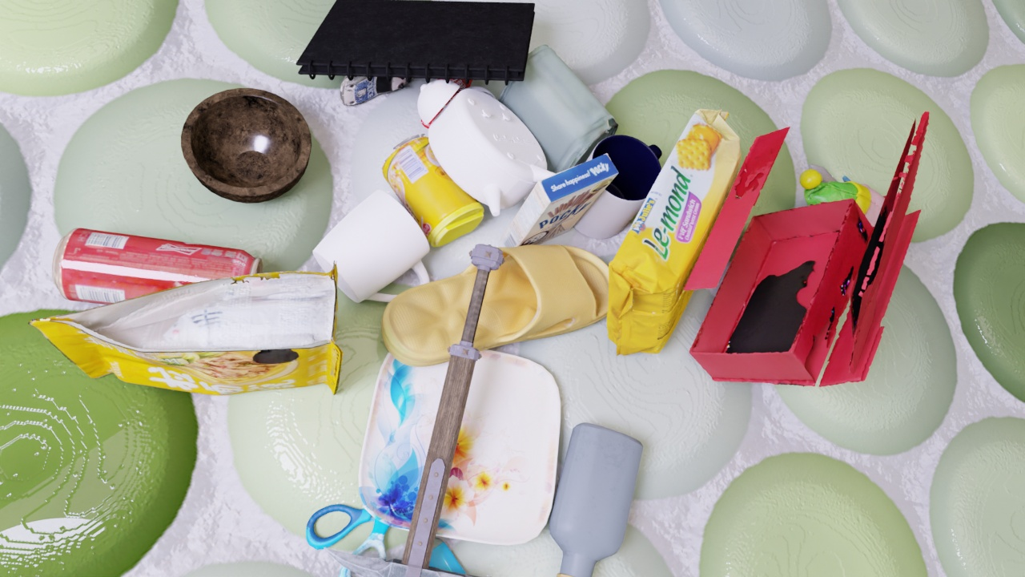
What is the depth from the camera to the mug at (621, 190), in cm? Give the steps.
Edge pixels: (633, 137), (596, 239)
True span across the view ≈ 12.0 cm
Span in the image = √((633 − 596)² + (239 − 137)²) = 109 px
Focal length ≈ 730 px
Distance = focal length × true span / span in the image = 730 × 12.0 / 109 = 80.4 cm
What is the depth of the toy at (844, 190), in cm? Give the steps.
Edge pixels: (798, 179), (882, 206)
True span across the view ≈ 10.7 cm
Span in the image = √((882 − 798)² + (206 − 179)²) = 88 px
Distance = focal length × true span / span in the image = 730 × 10.7 / 88 = 88.8 cm
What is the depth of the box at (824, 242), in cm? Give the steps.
Edge pixels: (783, 130), (783, 384)
True span across the view ≈ 24.5 cm
Span in the image = 384 − 130 = 254 px
Distance = focal length × true span / span in the image = 730 × 24.5 / 254 = 70.4 cm
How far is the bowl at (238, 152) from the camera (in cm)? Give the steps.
Edge pixels: (180, 145), (312, 145)
True span across the view ≈ 13.3 cm
Span in the image = 312 − 180 = 132 px
Distance = focal length × true span / span in the image = 730 × 13.3 / 132 = 73.6 cm
